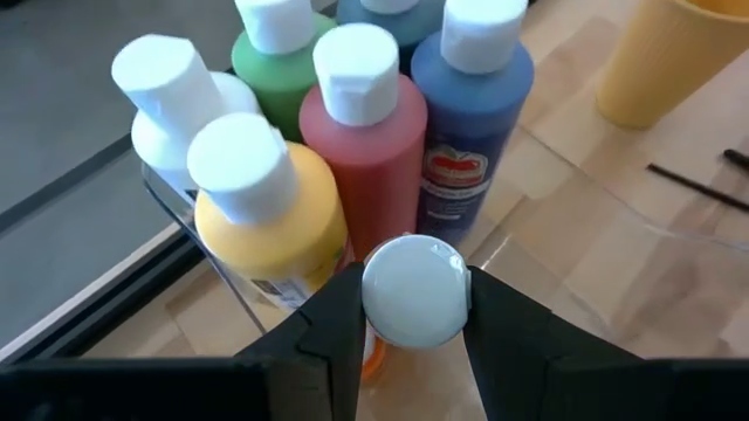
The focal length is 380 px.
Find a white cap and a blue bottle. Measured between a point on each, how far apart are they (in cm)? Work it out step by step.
White cap: pixel (355, 54), depth: about 12.1 cm
Blue bottle: pixel (410, 18), depth: about 16.1 cm
Difference across the image: about 3.9 cm
Depth difference = 16.1 - 12.1 = 4.0 cm
Distance = sqrt(difference across the image^2 + depth difference^2) = sqrt(3.9^2 + 4.0^2) = 5.6 cm
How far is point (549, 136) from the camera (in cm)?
30.6
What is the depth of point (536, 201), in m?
0.280
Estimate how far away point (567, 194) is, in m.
0.282
